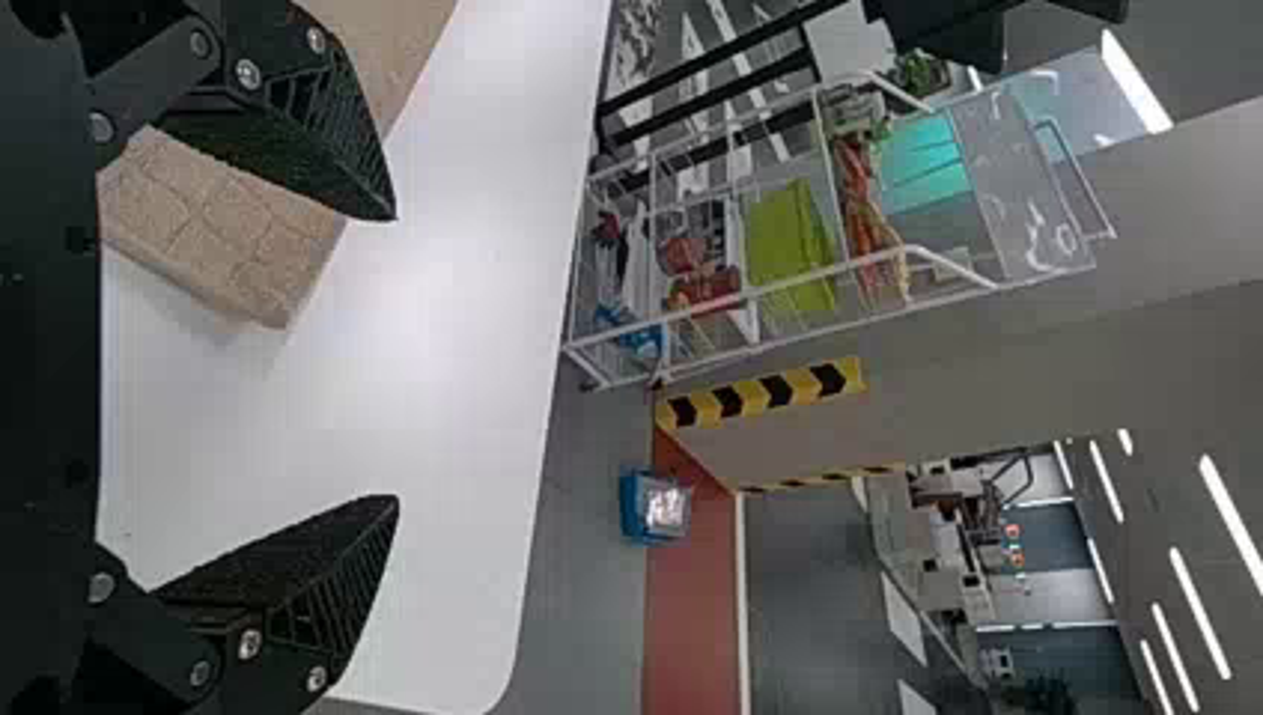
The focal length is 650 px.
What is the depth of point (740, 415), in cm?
247.9
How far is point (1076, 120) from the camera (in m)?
2.429
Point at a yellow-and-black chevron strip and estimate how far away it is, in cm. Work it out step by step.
Location: (799, 385)
Endpoints: (656, 418), (862, 373)
Span in pixels = √((862 - 656)² + (418 - 373)²) = 211 px
Physical span ≈ 81.0 cm
Distance from the camera = focal length · physical span / span in pixels = 650 · 81.0 / 211 = 249.5 cm
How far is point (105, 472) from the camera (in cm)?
24.8
